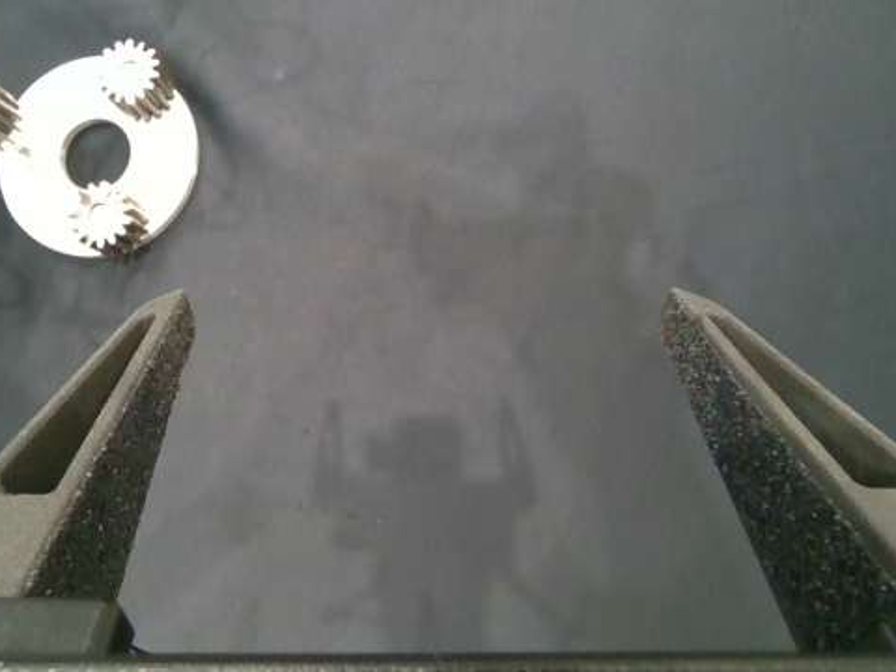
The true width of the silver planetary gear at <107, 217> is 0.047 meters.
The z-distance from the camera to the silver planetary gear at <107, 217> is 0.384 meters.
